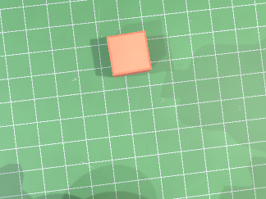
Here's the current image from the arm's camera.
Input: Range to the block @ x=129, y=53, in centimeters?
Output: 22.7 cm
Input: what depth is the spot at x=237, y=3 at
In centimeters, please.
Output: 25.7 cm
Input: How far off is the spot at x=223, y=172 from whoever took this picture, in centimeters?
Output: 25.7 cm
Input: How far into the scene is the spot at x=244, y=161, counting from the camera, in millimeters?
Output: 258 mm
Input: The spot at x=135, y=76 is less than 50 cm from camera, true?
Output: Yes
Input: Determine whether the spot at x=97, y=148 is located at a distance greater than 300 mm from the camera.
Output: No
